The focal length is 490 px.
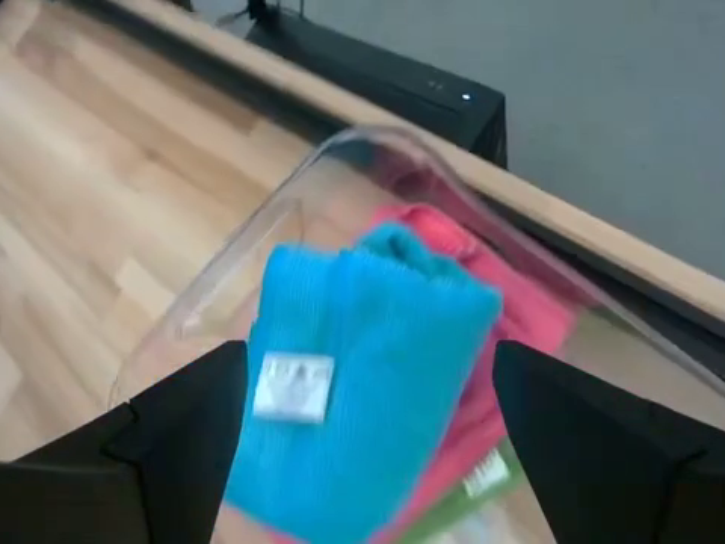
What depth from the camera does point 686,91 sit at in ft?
3.00

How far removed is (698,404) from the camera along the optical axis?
22.7 cm

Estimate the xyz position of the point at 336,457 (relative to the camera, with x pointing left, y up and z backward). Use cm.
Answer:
(1.0, -6.6, -17.5)

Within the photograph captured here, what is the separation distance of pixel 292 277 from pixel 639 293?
0.17 meters

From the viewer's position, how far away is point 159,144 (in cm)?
36.4

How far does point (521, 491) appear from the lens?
238mm

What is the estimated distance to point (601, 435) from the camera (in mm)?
74

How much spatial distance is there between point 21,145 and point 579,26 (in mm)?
1016

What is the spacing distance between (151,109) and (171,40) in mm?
56

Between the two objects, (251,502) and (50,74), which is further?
(50,74)

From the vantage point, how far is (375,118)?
11.98 inches

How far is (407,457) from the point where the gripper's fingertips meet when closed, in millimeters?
80

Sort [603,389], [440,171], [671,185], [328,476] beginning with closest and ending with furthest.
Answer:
[603,389]
[328,476]
[440,171]
[671,185]

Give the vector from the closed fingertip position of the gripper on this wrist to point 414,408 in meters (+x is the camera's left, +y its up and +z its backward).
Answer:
(-0.014, -0.029, -0.064)

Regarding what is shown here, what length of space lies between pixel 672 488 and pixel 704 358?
0.667ft

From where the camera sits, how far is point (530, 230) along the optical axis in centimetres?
26.1

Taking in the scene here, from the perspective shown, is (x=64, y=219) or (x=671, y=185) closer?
(x=64, y=219)

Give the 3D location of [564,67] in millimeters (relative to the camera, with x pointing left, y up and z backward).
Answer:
(-398, 406, -992)

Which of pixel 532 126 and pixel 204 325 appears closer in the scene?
pixel 204 325

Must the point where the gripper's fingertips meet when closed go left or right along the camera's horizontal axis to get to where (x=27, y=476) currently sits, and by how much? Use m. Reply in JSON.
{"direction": "left", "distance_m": 0.032}

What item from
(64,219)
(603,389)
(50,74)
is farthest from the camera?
(50,74)

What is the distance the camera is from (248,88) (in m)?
0.34

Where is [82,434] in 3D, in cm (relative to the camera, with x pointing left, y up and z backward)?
(3.7, -2.1, -6.2)

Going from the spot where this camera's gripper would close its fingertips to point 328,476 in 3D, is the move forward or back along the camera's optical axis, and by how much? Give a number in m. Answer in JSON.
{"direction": "forward", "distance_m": 0.065}

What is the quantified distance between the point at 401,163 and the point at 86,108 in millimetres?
288

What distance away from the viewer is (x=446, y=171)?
0.915 ft
